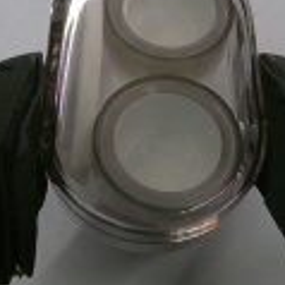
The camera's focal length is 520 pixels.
### Compute the depth of the surface at <60, 106> in camera coordinates. Give it in inches.
3.4 inches

### How far does the camera sit from the surface at <221, 89>? Give it in inches.
3.6 inches

### Estimate depth: the surface at <77, 63>. Give it in inches.
3.5 inches

### How much distance separates the camera from the surface at <144, 22>? Give it in inches.
3.7 inches

### From where this photo was taken, how far away is the surface at <82, 8>? Give it in inches.
3.6 inches

### The surface at <125, 39> to the surface at <221, 89>, how far? Give it in inches.
0.7 inches

